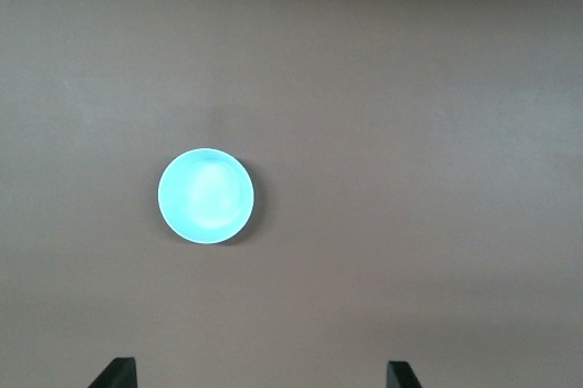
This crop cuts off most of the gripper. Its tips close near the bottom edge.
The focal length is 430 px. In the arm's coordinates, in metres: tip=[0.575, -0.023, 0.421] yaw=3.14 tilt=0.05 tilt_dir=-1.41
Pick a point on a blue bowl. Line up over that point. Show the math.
Blue bowl: pixel (206, 190)
Spot straight below the gripper: (285, 237)
Error right in the image ≈ -0.104 m
Error up in the image ≈ 0.065 m
Image right, in the arm's axes = (cos(yaw), sin(yaw)) = (cos(3.14), sin(3.14)) = (-1.000, 0.002)
Image up, in the arm's axes = (-sin(yaw), cos(yaw)) = (-0.002, -1.000)
Move = error right * image right + error up * image up = -0.104 * (-1.000, 0.002) + 0.065 * (-0.002, -1.000) = (0.104, -0.065) m
Goal = tip + move = (0.575, -0.023) + (0.104, -0.065) = (0.679, -0.088) m
Length of the move = sqrt(0.104^2 + (-0.065)^2) = 0.123 m
Lined up to begin with (within 0.02 m)? 0.123 >= 0.02, so no
